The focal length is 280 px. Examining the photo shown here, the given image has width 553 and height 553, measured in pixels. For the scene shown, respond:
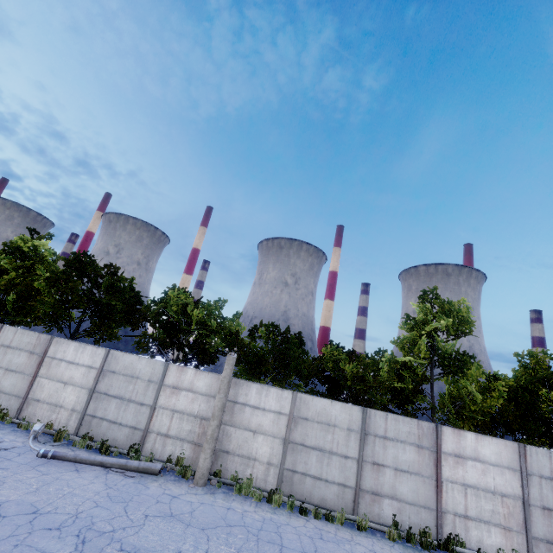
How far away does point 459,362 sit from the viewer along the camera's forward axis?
13.1 meters

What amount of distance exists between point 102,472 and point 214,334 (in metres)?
9.00

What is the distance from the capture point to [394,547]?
28.7 ft

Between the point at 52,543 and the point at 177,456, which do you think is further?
the point at 177,456

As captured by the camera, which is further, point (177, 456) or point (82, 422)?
point (82, 422)

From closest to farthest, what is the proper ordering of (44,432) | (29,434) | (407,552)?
(407,552) → (29,434) → (44,432)

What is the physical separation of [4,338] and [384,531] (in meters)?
18.6

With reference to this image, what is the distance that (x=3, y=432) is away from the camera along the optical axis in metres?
10.8

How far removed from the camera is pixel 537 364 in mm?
17234

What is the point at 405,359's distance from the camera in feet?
46.3

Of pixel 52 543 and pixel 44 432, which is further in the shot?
pixel 44 432

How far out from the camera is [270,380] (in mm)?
16062

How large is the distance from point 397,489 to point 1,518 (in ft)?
38.6

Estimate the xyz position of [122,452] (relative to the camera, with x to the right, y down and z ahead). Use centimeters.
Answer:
(-624, 711, 1119)

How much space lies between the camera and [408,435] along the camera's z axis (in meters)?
11.0

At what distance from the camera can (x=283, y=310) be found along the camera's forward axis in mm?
79938

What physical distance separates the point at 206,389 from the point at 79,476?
4786 millimetres

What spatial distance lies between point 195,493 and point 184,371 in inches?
179

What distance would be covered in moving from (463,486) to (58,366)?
17.7 metres

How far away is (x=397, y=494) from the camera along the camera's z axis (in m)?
10.3

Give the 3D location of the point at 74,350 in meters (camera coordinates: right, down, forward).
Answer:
(-9.58, 3.51, 13.12)

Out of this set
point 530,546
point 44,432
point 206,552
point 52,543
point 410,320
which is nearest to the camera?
point 52,543

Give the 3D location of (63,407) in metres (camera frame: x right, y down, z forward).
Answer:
(-9.48, 5.83, 12.31)
